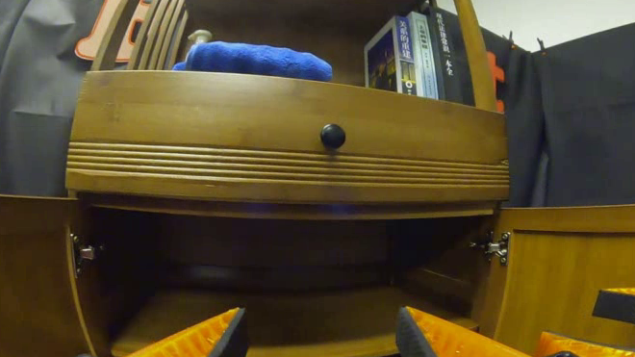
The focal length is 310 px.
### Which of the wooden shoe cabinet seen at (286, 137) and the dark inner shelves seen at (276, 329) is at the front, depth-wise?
The wooden shoe cabinet.

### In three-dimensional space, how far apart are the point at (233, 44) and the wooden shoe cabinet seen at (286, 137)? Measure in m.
Approximately 0.165 m.

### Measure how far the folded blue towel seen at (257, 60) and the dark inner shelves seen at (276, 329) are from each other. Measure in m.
Approximately 0.426 m.

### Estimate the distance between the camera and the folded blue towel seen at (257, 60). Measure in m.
Approximately 0.343 m.

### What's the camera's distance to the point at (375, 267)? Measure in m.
Approximately 0.676 m.

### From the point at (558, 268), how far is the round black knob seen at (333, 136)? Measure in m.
Approximately 0.321 m.

